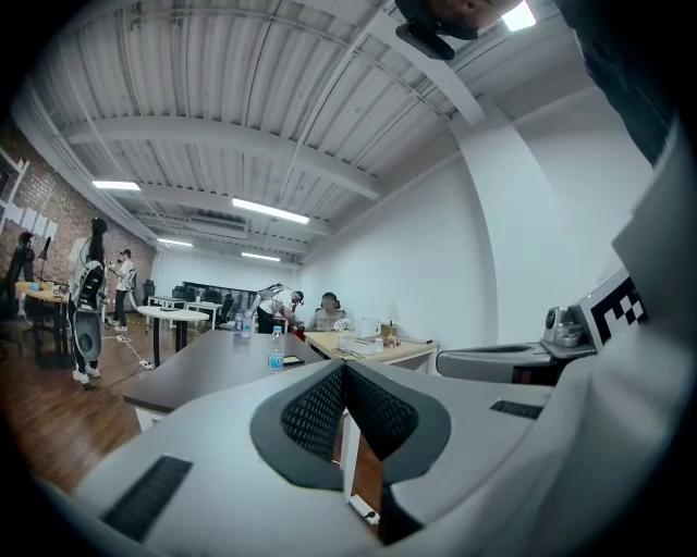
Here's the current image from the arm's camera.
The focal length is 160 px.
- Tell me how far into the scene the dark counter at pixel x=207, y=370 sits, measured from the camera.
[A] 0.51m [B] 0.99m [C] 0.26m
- A
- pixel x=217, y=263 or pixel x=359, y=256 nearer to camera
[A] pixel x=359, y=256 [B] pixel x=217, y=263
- A
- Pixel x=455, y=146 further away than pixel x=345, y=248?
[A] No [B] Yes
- A
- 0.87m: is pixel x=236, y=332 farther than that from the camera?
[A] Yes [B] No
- A
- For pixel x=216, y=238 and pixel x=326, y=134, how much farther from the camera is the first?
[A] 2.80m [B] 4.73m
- A
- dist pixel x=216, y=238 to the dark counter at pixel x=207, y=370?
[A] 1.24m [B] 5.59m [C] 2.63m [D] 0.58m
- B
